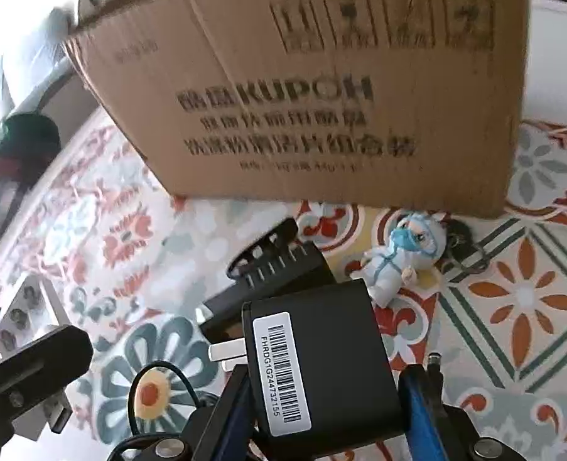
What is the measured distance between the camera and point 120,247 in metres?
0.282

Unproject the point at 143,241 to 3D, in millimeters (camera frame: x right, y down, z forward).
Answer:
(-104, 6, 275)

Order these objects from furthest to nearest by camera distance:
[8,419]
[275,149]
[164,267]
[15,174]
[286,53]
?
[15,174] → [164,267] → [275,149] → [286,53] → [8,419]

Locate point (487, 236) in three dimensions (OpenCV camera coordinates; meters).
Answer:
(0.109, 0.001, 0.188)

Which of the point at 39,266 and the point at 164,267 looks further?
the point at 39,266

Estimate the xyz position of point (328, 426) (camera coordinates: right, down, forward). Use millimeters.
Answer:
(10, 48, 87)

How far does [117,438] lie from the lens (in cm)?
18.5

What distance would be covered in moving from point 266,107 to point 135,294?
150 mm

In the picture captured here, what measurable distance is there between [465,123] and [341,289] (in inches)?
3.66

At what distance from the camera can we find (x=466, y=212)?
0.195 m

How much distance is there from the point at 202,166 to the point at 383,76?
13.6 cm

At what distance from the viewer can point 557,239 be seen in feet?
0.566

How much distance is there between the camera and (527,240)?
179 mm

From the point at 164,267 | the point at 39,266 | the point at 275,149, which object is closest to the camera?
the point at 275,149

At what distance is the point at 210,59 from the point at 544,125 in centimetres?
22.6

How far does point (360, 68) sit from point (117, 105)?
0.147 m

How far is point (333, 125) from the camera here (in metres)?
0.178

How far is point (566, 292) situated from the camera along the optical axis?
15.4cm

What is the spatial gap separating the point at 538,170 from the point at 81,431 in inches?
13.03

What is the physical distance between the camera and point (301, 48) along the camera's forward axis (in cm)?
14.6

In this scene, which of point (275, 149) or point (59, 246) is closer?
point (275, 149)

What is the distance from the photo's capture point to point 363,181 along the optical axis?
206 mm

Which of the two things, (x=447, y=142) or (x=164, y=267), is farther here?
(x=164, y=267)
